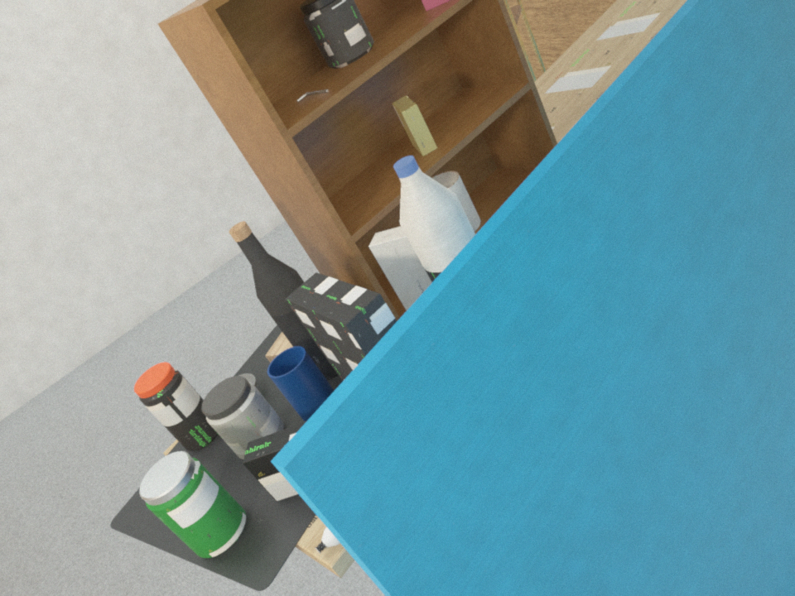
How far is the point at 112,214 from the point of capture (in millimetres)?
4052

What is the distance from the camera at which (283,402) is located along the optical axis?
3.846 ft

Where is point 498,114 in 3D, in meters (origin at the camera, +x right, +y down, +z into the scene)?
(0.178, -0.323, 1.204)

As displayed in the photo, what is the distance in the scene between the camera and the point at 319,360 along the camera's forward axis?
113.9 centimetres

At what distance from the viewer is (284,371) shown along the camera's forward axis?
3.573 feet

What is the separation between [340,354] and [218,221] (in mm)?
3579

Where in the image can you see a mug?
(300, 381)

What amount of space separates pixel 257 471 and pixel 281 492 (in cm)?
5.3

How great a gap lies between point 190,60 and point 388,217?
1.533ft

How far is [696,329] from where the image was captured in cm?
100.2

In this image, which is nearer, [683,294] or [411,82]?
[683,294]

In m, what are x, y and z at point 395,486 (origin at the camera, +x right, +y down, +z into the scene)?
(-0.002, 0.173, 0.629)

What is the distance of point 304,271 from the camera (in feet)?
12.488

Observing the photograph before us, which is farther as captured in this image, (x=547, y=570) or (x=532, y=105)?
(x=532, y=105)

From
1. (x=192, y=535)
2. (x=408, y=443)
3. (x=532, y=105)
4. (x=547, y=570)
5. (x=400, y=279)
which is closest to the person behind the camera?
(x=408, y=443)

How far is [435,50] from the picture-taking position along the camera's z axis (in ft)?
4.324

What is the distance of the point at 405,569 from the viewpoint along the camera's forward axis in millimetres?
650

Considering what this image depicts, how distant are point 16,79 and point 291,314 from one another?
336.7cm
